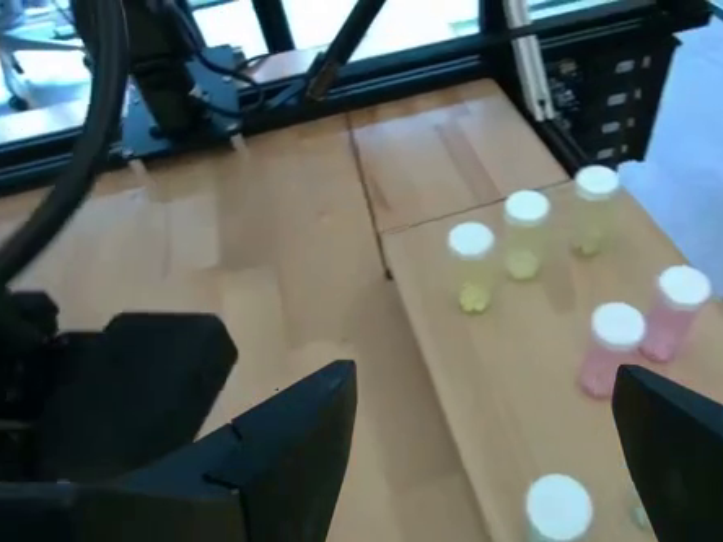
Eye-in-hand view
**Tell me how wide the pink bottle at 617,319 is. In inches, please. Round it. Answer in a sentence.**
The estimated width of the pink bottle at 617,319 is 1 inch.

**Any idea how far the white cap at 559,507 is from the small bottle at 683,284? In inches, please. Round it. Answer in a sentence.**
The straight-line distance between the white cap at 559,507 and the small bottle at 683,284 is 5 inches.

**Roughly how far is the pink bottle at 617,319 from the white-capped bottle at 473,241 in the actual scene? In inches, please. Round it. Answer in a sentence.**
The direct distance between the pink bottle at 617,319 and the white-capped bottle at 473,241 works out to 4 inches.

